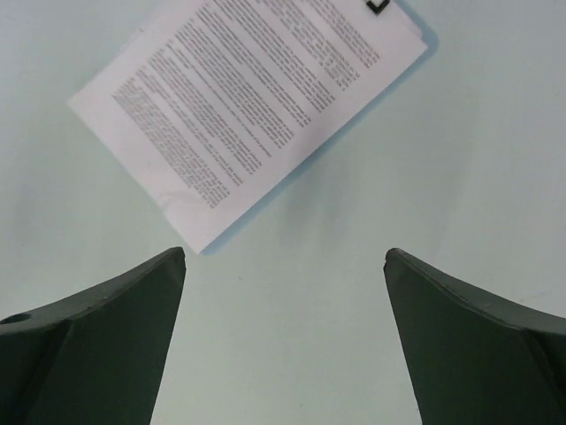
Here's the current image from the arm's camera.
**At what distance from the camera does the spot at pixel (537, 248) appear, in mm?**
Maybe 300 millimetres.

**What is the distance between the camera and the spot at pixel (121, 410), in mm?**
The camera is 93 millimetres from the spot at pixel (121, 410).

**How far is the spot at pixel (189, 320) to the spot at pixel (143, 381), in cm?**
Close to 26.5 centimetres.

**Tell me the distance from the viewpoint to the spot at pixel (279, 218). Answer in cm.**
About 33.6 centimetres from the camera.

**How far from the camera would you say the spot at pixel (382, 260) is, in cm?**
It's about 32.2 centimetres away.

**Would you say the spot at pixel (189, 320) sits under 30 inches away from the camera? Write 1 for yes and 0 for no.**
1

